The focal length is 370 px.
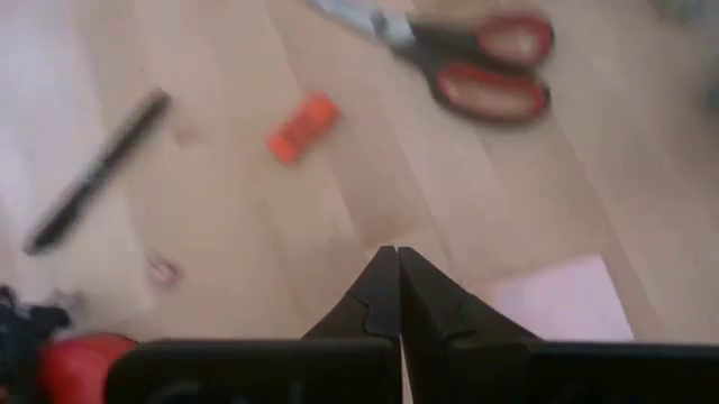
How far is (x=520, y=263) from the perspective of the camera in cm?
21.0

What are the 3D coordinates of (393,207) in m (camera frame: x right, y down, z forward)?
(0.021, 0.004, 0.223)

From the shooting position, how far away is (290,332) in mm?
221

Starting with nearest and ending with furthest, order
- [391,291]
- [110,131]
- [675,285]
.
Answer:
[391,291] < [675,285] < [110,131]

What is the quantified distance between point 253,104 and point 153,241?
0.368ft

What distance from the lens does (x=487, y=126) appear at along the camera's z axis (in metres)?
0.22

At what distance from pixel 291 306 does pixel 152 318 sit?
93 mm

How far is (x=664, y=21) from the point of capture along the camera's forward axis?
0.714ft

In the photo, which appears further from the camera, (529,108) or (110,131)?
(110,131)

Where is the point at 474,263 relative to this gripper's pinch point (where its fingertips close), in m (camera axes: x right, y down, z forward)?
(0.057, 0.018, 0.104)

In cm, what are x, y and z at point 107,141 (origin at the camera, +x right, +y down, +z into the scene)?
(-17.6, -4.1, 25.3)

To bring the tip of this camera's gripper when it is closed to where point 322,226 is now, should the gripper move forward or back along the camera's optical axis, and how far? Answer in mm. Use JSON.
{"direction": "forward", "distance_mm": 118}

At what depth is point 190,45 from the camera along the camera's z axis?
255 millimetres

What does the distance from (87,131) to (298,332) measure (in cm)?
20.6

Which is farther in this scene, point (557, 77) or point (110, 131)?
point (110, 131)

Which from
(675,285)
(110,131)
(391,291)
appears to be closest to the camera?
(391,291)

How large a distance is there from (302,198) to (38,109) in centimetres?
21.2

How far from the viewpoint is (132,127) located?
252 mm

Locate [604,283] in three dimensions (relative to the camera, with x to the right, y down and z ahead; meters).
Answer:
(0.138, 0.046, 0.202)

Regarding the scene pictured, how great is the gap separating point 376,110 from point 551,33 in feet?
0.38

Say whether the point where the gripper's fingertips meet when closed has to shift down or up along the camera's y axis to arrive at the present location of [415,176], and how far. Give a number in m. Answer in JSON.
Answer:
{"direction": "up", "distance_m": 0.033}

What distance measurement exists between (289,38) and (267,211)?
11.8 cm

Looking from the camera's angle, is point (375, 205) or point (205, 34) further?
point (205, 34)

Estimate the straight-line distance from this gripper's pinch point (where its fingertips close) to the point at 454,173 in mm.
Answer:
127

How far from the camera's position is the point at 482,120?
0.733 feet

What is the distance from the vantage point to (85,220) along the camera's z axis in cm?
24.8

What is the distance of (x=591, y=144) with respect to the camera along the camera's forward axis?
0.701ft
